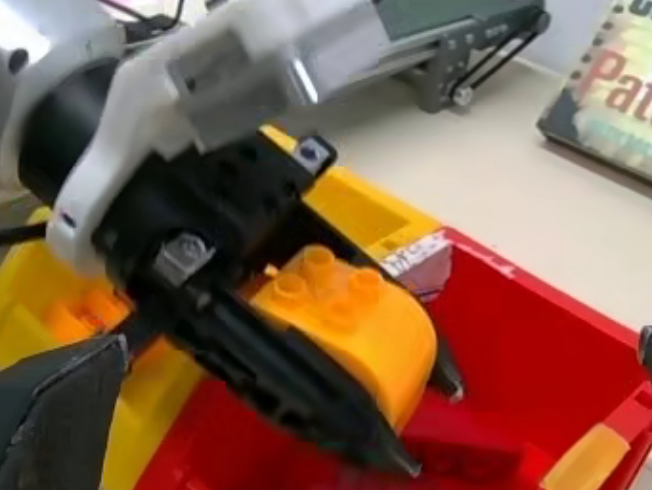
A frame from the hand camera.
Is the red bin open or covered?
The red bin is open at the top.

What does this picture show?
A black robot gripper holds an orange toy block with round studs over a red bin, with a yellow bin beside it and a book on the pale surface behind.

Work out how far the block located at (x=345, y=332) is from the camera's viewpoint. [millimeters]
Around 195 mm.

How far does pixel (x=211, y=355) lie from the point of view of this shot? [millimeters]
Depth: 192 mm.

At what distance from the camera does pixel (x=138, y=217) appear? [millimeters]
Close to 189 mm.

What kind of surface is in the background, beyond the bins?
A plain cream-coloured tabletop

